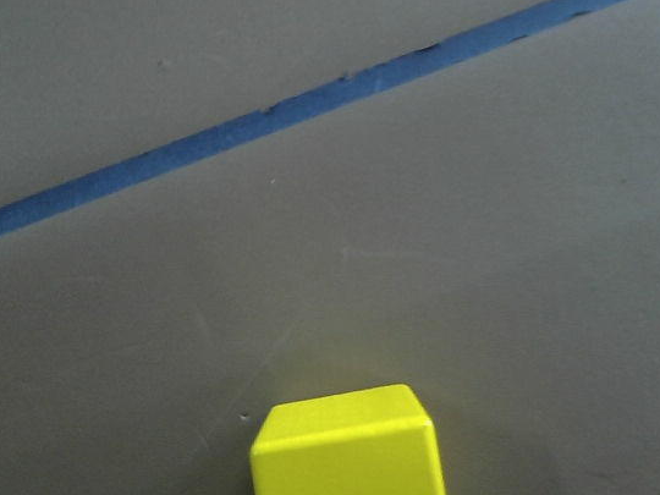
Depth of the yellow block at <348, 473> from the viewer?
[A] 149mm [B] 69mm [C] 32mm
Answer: A
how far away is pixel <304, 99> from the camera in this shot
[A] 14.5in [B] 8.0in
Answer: B
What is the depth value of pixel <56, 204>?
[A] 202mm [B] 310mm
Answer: A
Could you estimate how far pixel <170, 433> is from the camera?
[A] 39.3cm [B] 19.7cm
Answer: B
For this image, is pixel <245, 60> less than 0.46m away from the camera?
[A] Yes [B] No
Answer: A
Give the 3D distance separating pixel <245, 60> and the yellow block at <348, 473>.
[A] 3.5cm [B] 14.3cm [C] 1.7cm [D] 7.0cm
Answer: B
